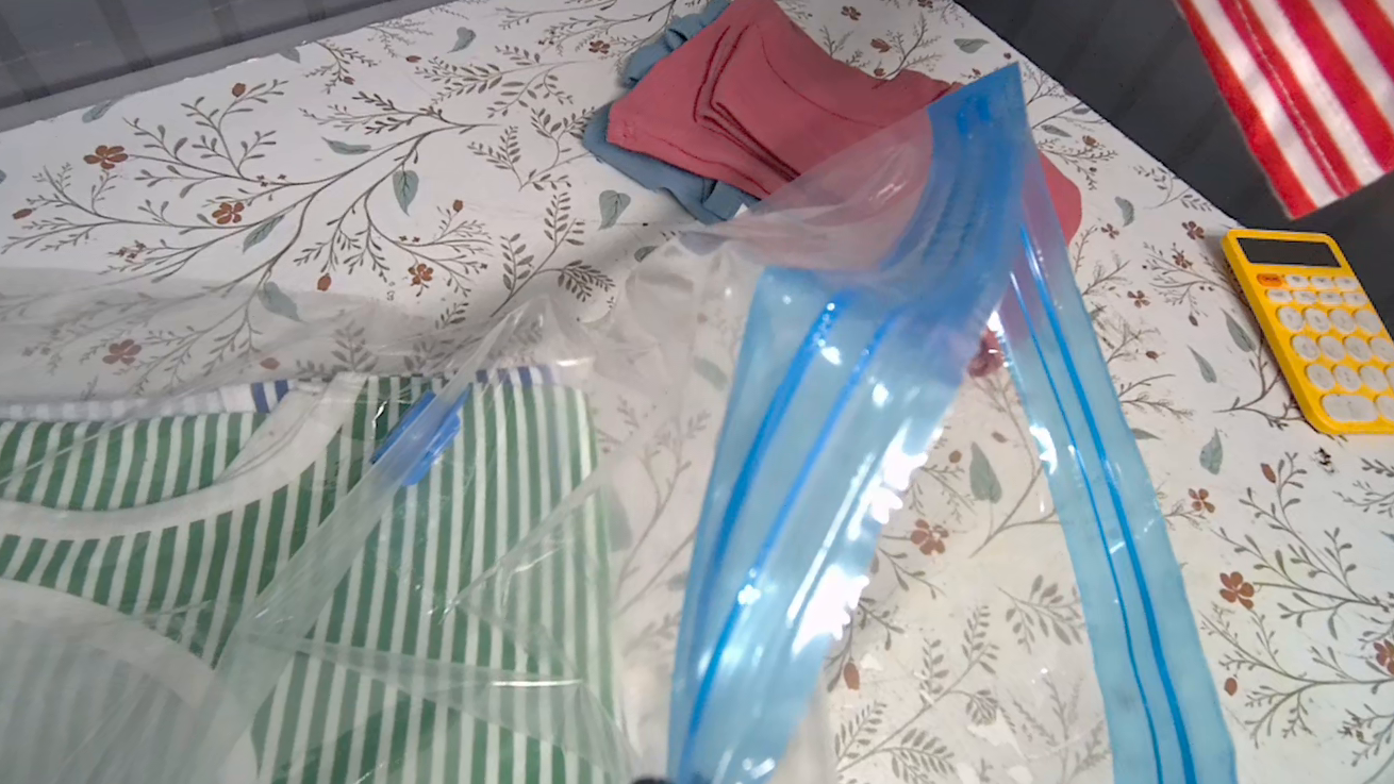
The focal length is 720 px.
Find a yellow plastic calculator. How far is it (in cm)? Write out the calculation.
Pixel: (1344, 368)
Endpoints: (1268, 231), (1380, 433)
Size in pixels = √((1380 − 1268)² + (433 − 231)²) = 231 px
Real size ≈ 14.0 cm
Depth = focal length × real size / size in pixels = 720 × 14.0 / 231 = 43.6 cm
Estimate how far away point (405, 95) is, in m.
0.445
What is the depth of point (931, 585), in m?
0.338
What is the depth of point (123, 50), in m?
0.436
